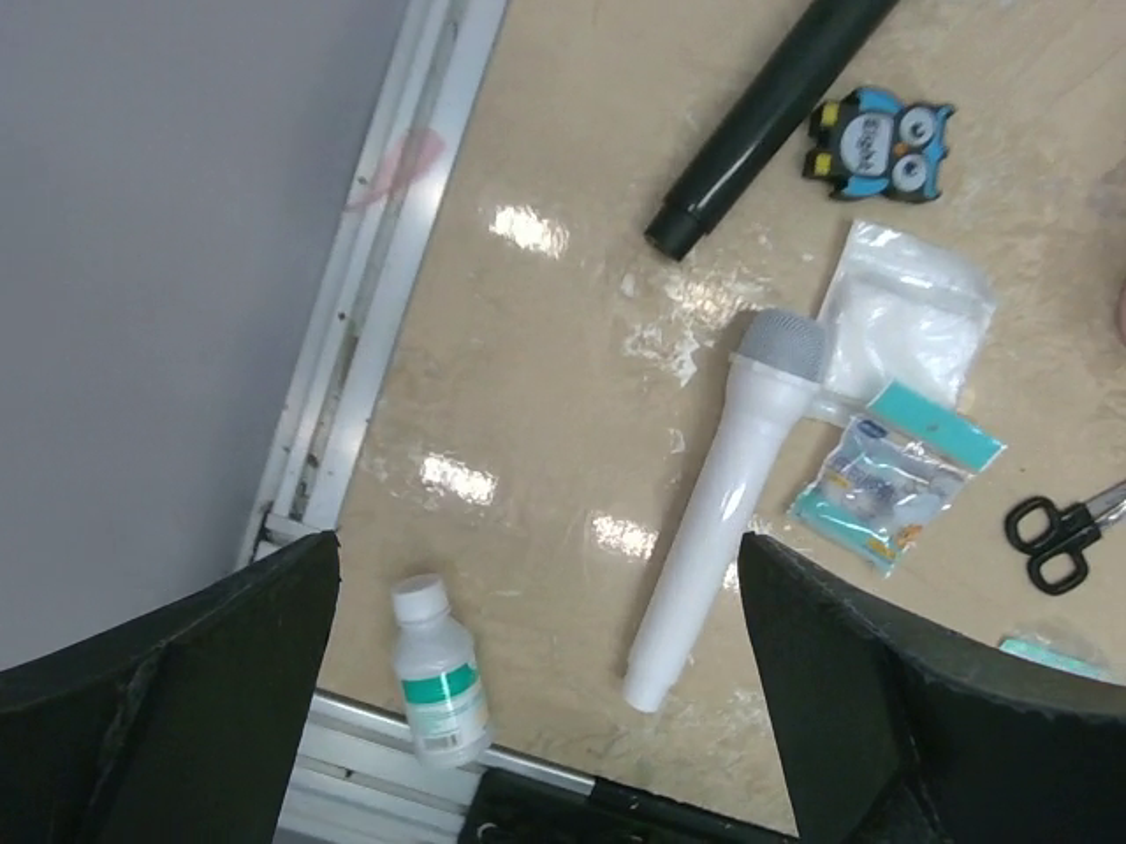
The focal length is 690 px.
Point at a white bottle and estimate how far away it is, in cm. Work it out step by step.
Pixel: (435, 660)
Edge pixels: (415, 576), (458, 765)
Apparent size = √((458 − 415)² + (765 − 576)²) = 194 px
Physical size ≈ 10.5 cm
Distance = focal length × physical size / apparent size = 690 × 10.5 / 194 = 37.3 cm
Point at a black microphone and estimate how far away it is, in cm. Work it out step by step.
Pixel: (831, 34)
Edge pixels: (742, 97), (790, 134)
Apparent size = √((790 − 742)² + (134 − 97)²) = 61 px
Physical size ≈ 3.0 cm
Distance = focal length × physical size / apparent size = 690 × 3.0 / 61 = 33.9 cm
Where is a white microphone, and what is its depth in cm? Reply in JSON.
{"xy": [776, 377], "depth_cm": 34.0}
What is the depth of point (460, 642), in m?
0.372
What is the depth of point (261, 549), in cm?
41.4
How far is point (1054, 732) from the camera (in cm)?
5.2
